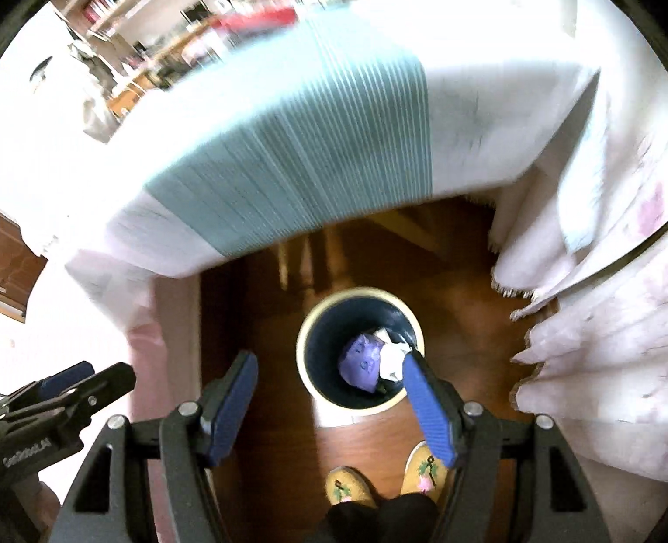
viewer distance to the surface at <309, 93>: 0.139 m
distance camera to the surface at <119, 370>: 0.111 m
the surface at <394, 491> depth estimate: 0.522 m
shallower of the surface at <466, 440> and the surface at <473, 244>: The surface at <466, 440>
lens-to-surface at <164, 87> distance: 0.275 m
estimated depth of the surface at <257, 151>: 0.170 m
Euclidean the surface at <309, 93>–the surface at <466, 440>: 0.188 m
